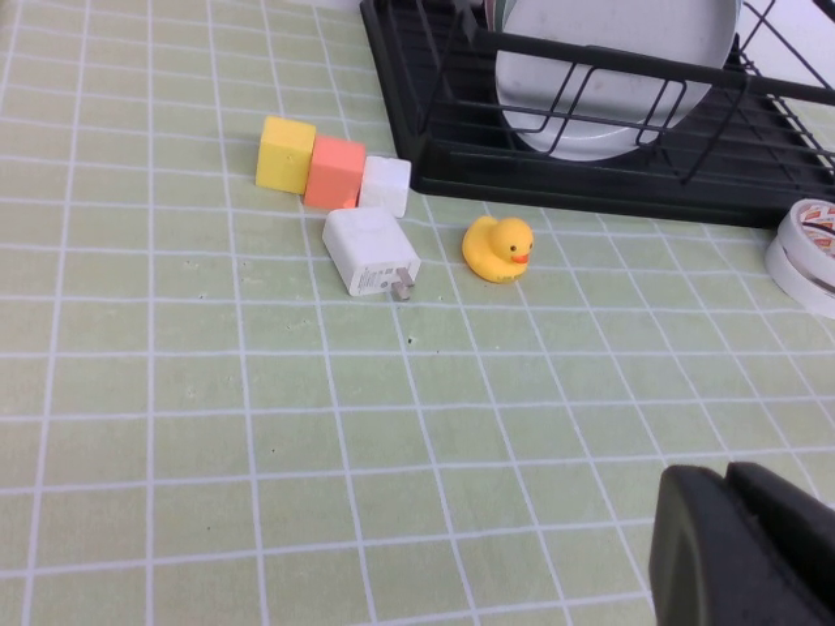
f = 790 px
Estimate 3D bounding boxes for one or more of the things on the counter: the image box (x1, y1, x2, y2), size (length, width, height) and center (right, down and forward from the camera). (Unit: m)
- white power adapter: [322, 207, 421, 300], [0.058, 0.047, 0.027], [-0.031, -0.035, 0.502] m

